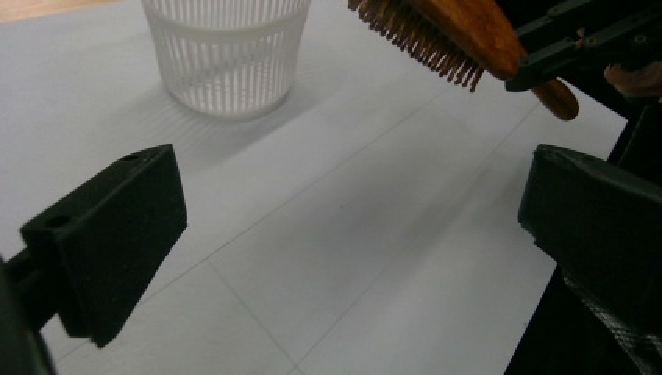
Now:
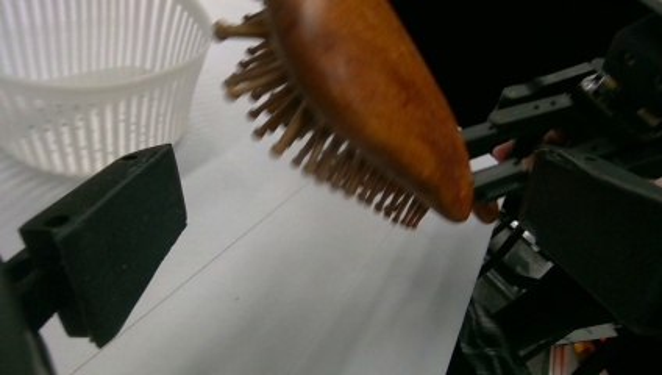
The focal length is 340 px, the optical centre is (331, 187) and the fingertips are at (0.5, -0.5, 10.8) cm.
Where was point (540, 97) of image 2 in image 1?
out of view
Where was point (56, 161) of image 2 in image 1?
[210, 105]
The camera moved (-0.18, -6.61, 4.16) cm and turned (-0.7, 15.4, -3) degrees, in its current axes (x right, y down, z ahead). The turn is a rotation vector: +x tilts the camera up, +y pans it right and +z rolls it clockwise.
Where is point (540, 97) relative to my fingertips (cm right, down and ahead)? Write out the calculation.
Match in image 1: out of view, so can't triangulate
Depth by eye ≈ 20.5 cm
Right of the camera ≈ 12.8 cm
Down from the camera ≈ -5.5 cm
Offset = (right, down, depth) - fingertips = (12.8, -5.5, 20.5) - (0.5, -0.5, 10.8) = (12.3, -5.0, 9.7) cm
Is that point where the fingertips would close? no
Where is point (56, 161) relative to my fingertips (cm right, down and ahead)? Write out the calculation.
Match in image 1: (210, 105)
Lens distortion: small
Corrected for the turn = (210, 105) rotated by (0.7, -15.4, 3) degrees = (98, 78)
Parallax in y = 78 - 161 = -83 px
Pixels from centre = 78 - 187 = -109 px
Depth = (focal length · move down - pixels from centre · move ahead) / parallax = (340 · (-6.61) - (-109) · 4.16) / (-83) = (-2247.4 - (-453.44)) / (-83) = -1793.96 / (-83) = 21.6 cm
Right of the camera ≈ -17.6 cm
Down from the camera ≈ -1.7 cm
Offset = (right, down, depth) - fingertips = (-17.6, -1.7, 21.6) - (0.5, -0.5, 10.8) = (-18.1, -1.2, 10.8) cm
Is that point where the fingertips would close? no
